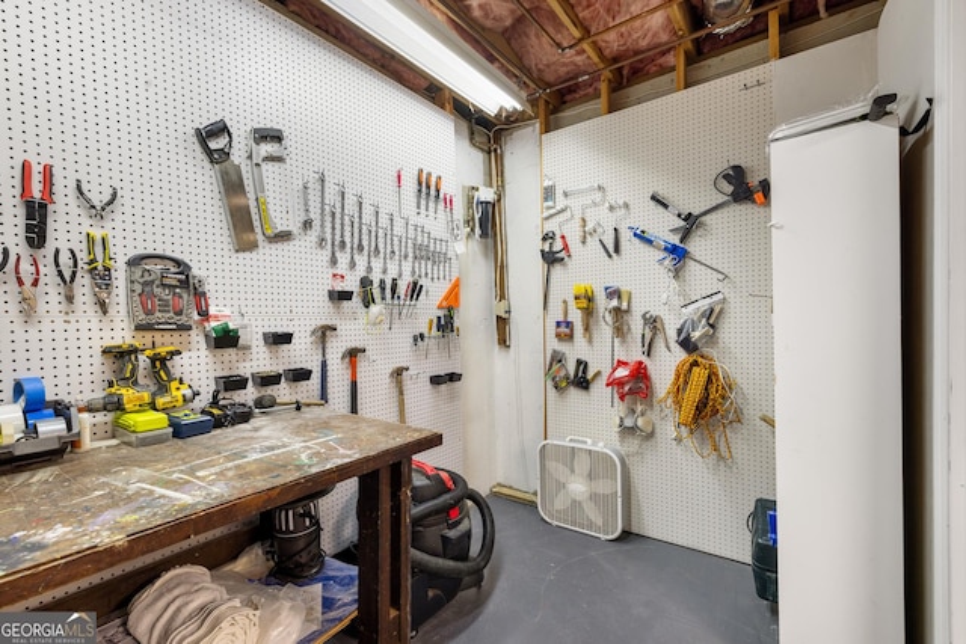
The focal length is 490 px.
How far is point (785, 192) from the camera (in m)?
1.520
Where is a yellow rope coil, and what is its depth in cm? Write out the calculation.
Location: (702, 403)
Edge pixels: (690, 355), (719, 456)
Apparent size = sqrt((719 - 690)**2 + (456 - 355)**2) = 105 px
Real size ~ 44.8 cm
Distance = focal length * real size / apparent size = 490 * 44.8 / 105 = 209.1 cm
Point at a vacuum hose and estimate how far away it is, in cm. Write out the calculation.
Location: (443, 507)
Edge pixels: (450, 578), (462, 477)
Apparent size = sqrt((462 - 450)**2 + (578 - 477)**2) = 102 px
Real size ~ 36.6 cm
Distance = focal length * real size / apparent size = 490 * 36.6 / 102 = 175.8 cm
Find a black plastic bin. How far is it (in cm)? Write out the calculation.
Location: (764, 552)
Edge pixels: (759, 499), (769, 601)
Apparent size = sqrt((769 - 759)**2 + (601 - 499)**2) = 102 px
Real size ~ 36.1 cm
Distance = focal length * real size / apparent size = 490 * 36.1 / 102 = 173.4 cm
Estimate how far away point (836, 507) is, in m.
1.427
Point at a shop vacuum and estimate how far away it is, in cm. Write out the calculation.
Location: (441, 540)
Edge pixels: (414, 632), (452, 472)
Apparent size = sqrt((452 - 414)**2 + (632 - 472)**2) = 164 px
Real size ~ 61.0 cm
Distance = focal length * real size / apparent size = 490 * 61.0 / 164 = 182.3 cm
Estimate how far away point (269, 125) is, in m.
1.738
